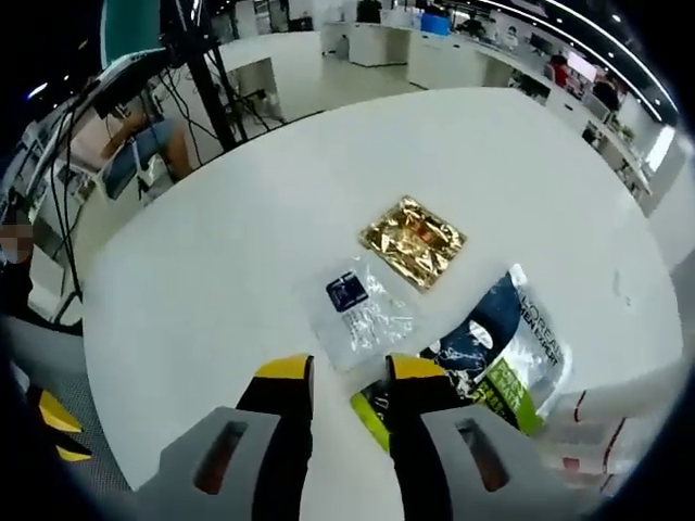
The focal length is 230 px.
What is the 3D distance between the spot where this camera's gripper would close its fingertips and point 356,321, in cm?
2.0

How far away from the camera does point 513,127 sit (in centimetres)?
28.0

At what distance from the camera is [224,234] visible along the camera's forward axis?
17.3 centimetres

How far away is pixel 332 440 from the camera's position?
0.340 feet

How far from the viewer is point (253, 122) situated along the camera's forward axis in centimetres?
150.6

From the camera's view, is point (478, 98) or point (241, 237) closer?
point (241, 237)

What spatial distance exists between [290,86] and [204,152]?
781 millimetres

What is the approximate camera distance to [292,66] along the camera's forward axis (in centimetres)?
117.6

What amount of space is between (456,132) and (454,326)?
0.25 m

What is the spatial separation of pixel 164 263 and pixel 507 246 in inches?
12.05

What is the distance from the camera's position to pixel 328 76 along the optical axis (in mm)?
2176

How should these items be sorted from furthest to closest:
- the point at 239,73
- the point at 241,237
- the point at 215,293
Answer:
the point at 239,73, the point at 241,237, the point at 215,293

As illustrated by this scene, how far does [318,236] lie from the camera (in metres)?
0.17

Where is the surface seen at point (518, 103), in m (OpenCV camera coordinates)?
(0.430, -0.389, 0.365)

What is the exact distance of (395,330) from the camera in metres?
0.14

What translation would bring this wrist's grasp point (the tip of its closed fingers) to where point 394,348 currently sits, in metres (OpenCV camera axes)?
(0.016, 0.002, 0.004)

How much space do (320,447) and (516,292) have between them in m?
0.17

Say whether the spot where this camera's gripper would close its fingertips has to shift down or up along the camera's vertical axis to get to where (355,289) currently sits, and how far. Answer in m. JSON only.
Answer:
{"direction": "up", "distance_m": 0.034}

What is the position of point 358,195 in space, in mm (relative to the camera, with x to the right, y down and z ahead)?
(8, -51, 190)

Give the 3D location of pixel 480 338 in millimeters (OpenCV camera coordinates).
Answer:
(86, 54, 127)

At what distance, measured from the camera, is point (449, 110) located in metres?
0.28

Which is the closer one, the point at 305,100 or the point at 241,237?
the point at 241,237

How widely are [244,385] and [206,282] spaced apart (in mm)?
83

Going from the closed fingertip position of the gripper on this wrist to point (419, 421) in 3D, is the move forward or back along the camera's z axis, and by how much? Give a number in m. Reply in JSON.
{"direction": "back", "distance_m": 0.070}

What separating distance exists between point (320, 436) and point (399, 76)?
322.5cm

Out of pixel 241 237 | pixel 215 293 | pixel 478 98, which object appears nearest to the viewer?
pixel 215 293

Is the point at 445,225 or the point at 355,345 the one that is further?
the point at 445,225
